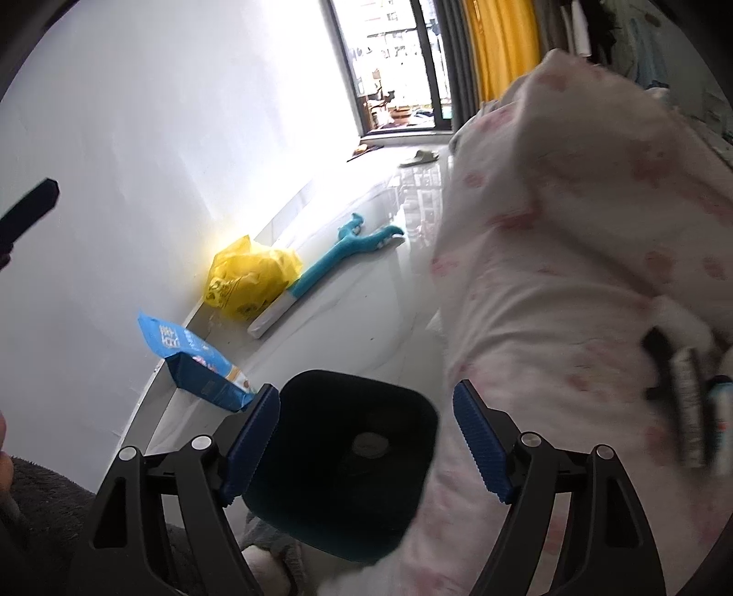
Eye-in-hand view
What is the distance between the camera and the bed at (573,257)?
about 7.8 inches

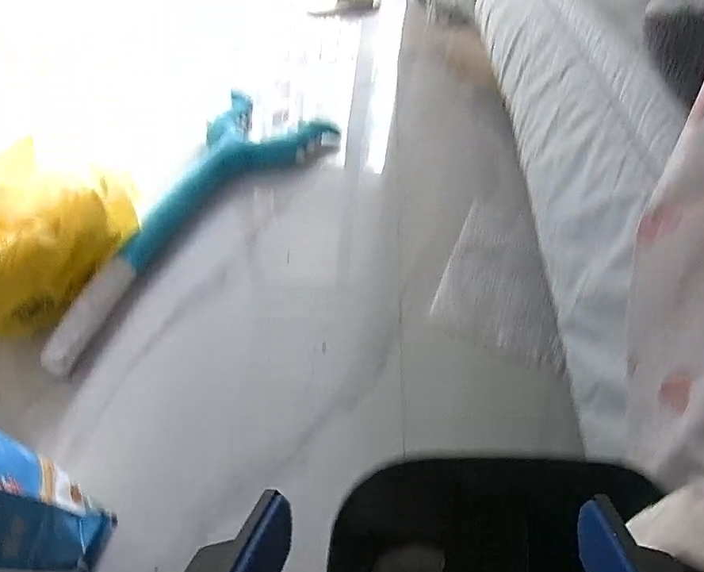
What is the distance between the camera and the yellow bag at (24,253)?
about 20.9 inches

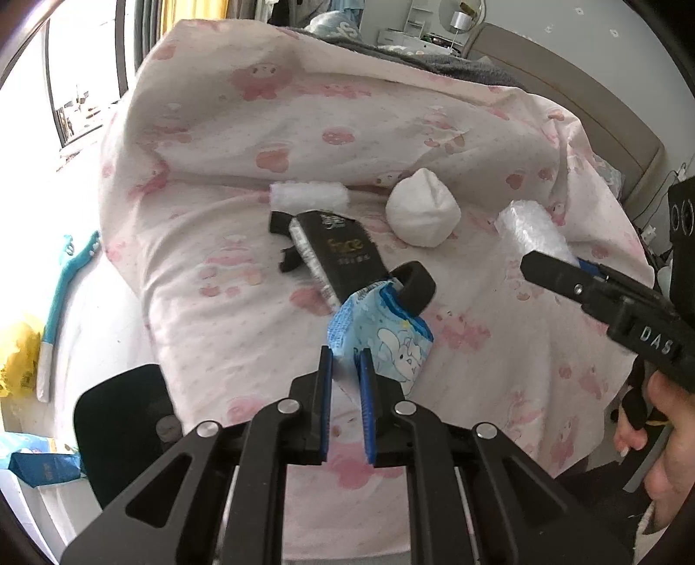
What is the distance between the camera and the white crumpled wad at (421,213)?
about 8.3 inches

